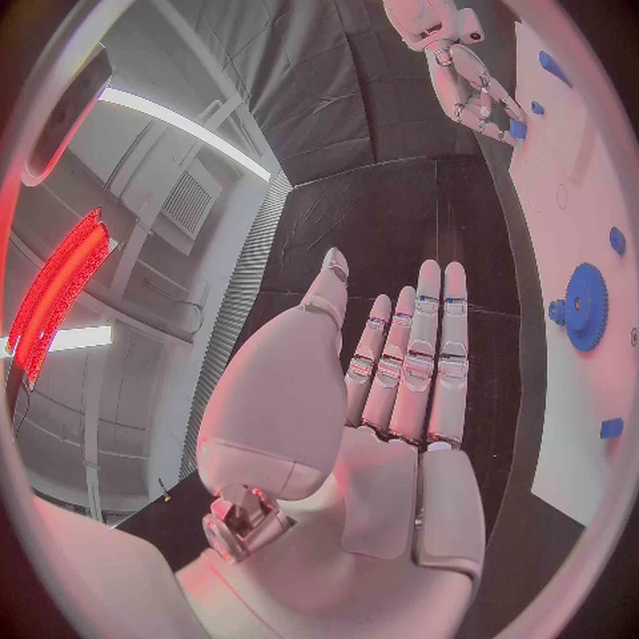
I'd like the distance from the camera to the spot at <169, 413>.
=> about 1157 millimeters
Depth comparison between the spot at <228, 203> and the spot at <260, 229>: which is farther?
=> the spot at <228, 203>
am i right that the spot at <420, 241> is further from camera than the spot at <282, 300>
(Y/N)
=> N
How far away does the spot at <356, 217> sit from the point where this was shot?
=> about 948 millimeters
Next, the distance between the spot at <260, 229> and the spot at <282, 300>.
=> about 739 millimeters
Estimate the camera's range to the spot at <441, 200>.
=> about 744 millimeters
